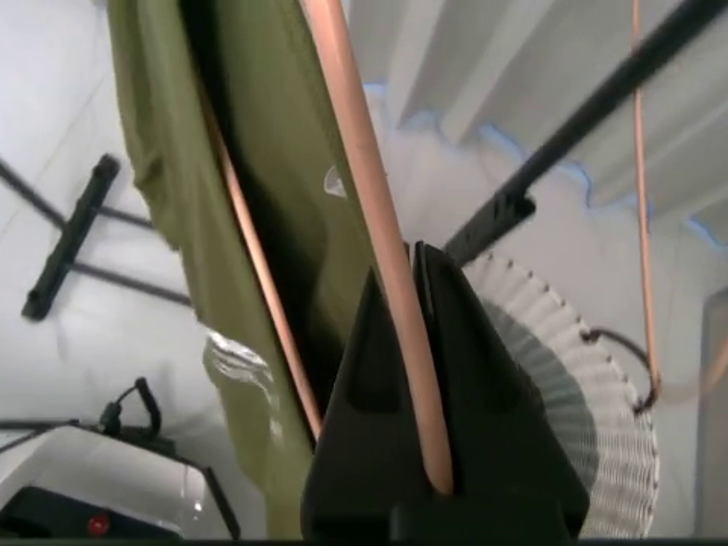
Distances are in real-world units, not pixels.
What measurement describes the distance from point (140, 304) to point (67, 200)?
29.7cm

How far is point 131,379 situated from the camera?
1045 mm

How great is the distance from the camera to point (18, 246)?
3.525ft

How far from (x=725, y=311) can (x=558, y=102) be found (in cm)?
73.7

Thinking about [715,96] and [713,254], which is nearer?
[715,96]

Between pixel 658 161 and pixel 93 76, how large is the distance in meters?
1.419

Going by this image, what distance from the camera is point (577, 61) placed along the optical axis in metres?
1.037

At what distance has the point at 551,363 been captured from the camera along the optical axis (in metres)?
0.922

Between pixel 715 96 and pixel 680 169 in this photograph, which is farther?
pixel 680 169

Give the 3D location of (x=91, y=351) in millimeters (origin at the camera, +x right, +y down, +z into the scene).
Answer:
(-578, 166, 1045)

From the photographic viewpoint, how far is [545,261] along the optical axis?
4.296 feet

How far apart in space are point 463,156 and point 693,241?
2.413 feet

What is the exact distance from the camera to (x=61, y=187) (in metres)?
1.124

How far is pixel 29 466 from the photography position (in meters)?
0.760

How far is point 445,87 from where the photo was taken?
1.175m

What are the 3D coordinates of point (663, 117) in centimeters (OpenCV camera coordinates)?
(67.1, -34.9, 108.3)

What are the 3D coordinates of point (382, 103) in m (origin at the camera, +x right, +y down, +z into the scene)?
(0.051, -0.459, 1.330)

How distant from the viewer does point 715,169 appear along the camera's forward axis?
115.4cm

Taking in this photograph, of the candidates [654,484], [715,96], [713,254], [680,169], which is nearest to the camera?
[654,484]

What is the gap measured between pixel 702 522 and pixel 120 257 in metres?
1.506

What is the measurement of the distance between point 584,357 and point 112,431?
82.0 cm

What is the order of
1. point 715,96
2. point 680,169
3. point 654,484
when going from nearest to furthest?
1. point 654,484
2. point 715,96
3. point 680,169

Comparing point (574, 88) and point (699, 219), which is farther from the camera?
point (699, 219)
